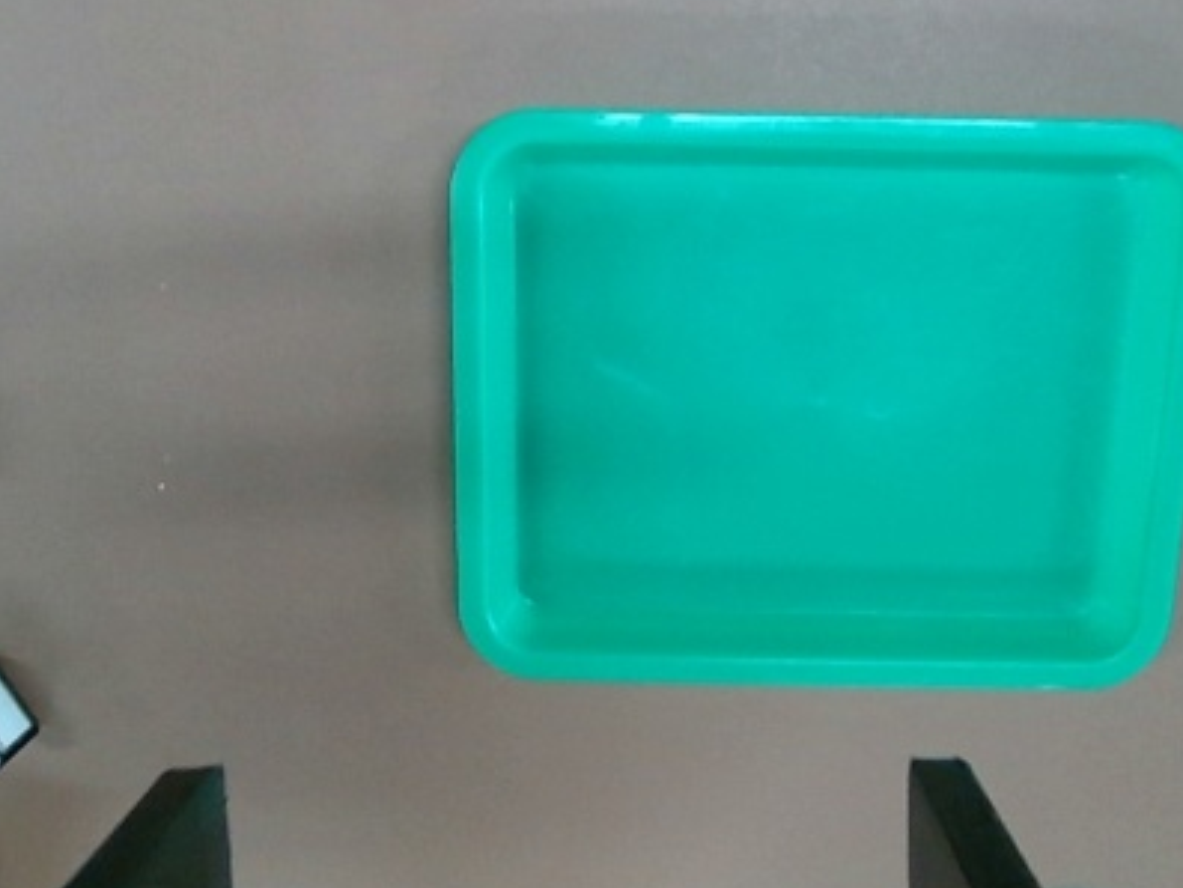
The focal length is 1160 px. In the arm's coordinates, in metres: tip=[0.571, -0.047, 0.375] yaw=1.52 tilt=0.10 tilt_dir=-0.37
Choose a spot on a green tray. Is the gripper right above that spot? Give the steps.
Green tray: pixel (826, 400)
Spot straight below the gripper: (638, 320)
Gap right in the picture ≈ 0.087 m
Gap up in the picture ≈ -0.039 m
Picture right, in the arm's axes = (cos(yaw), sin(yaw)) = (cos(1.52), sin(1.52)) = (0.051, 0.999)
Picture up, in the arm's axes = (-sin(yaw), cos(yaw)) = (-0.999, 0.051)
Move = gap right × picture right + gap up × picture up = 0.087 × (0.051, 0.999) + (-0.039) × (-0.999, 0.051) = (0.043, 0.085) m
Goal = tip + move = (0.571, -0.047) + (0.043, 0.085) = (0.614, 0.038) m
Length of the move = √(0.043² + 0.085²) = 0.095 m
Lined up (within 0.02 m)? 0.095 ≥ 0.02, so no
